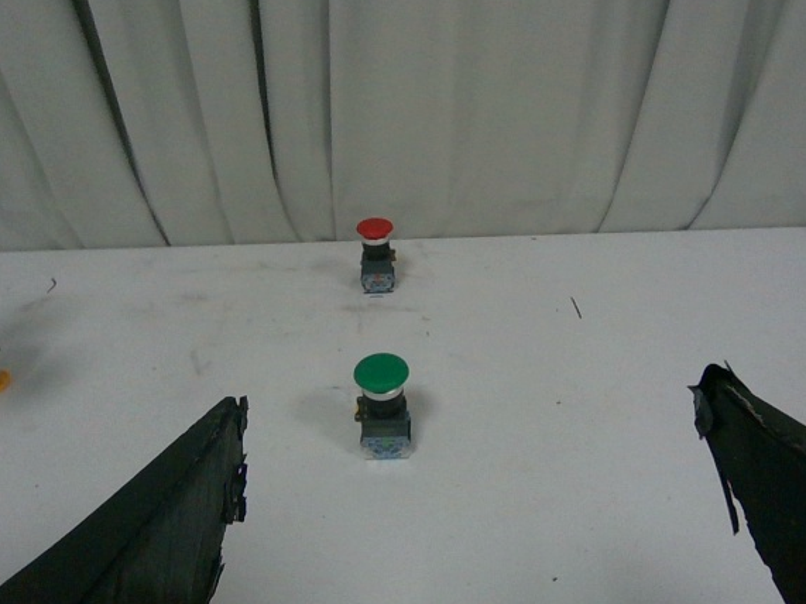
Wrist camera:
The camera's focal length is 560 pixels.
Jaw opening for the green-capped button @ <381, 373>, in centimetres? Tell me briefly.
A grasp on the green-capped button @ <381, 373> requires a jaw opening of about 3.7 cm.

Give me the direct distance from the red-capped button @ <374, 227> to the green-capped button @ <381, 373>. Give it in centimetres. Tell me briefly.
Straight-line distance, the red-capped button @ <374, 227> to the green-capped button @ <381, 373>: 22.6 cm.

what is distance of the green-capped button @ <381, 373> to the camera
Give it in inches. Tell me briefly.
In camera coordinates, the green-capped button @ <381, 373> has a depth of 15.2 in.

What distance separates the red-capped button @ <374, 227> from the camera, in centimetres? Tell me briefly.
The range from the camera to the red-capped button @ <374, 227> is 57.9 cm.

